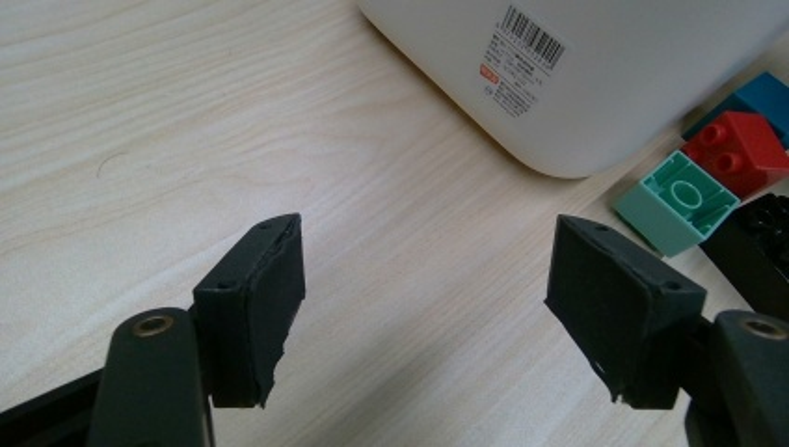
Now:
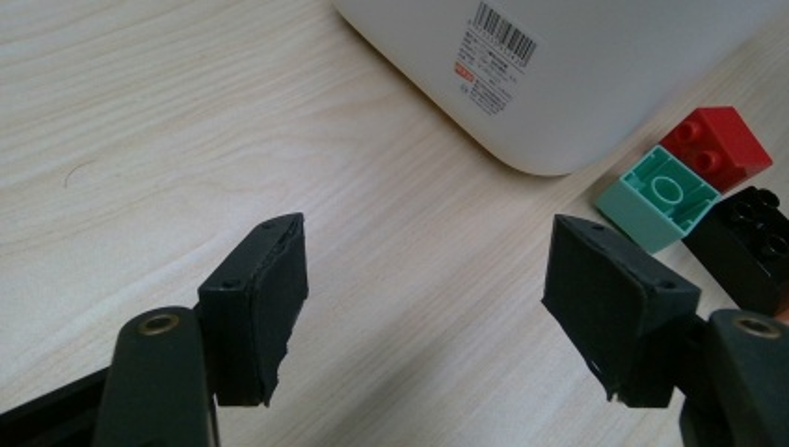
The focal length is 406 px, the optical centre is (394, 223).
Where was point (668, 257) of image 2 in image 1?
[686, 262]
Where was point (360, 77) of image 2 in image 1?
[383, 77]
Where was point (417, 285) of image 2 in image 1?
[439, 282]
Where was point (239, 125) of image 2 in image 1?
[265, 121]
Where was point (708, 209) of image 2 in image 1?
[726, 214]
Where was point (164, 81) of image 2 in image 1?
[193, 76]
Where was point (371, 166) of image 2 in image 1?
[393, 164]
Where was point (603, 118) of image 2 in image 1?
[627, 121]
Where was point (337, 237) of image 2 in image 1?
[361, 232]
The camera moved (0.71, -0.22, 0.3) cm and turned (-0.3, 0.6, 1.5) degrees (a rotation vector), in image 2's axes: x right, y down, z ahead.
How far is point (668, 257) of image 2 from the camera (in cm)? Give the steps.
Same point in image 1: (686, 262)
Lens distortion: small
Corrected for the turn = (686, 262) rotated by (0.3, -0.6, -1.5) degrees = (680, 252)
Shift in x = 680 - 668 = 12 px
Pixels from centre = 680 - 394 = 286 px
Depth = (focal length * move right - pixels from centre * move ahead) / shift = (406 * 0.71 - 286 * 0.3) / 12 = (288.26 - 85.8) / 12 = 202.46 / 12 = 16.9 cm
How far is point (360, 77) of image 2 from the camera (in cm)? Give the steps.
Same point in image 1: (383, 77)
Lens distortion: small
Corrected for the turn = (383, 77) rotated by (0.3, -0.6, -1.5) degrees = (375, 75)
Shift in x = 375 - 360 = 15 px
Pixels from centre = 375 - 394 = -19 px
Depth = (focal length * move right - pixels from centre * move ahead) / shift = (406 * 0.71 - (-19) * 0.3) / 15 = (288.26 - (-5.7)) / 15 = 293.96 / 15 = 19.6 cm
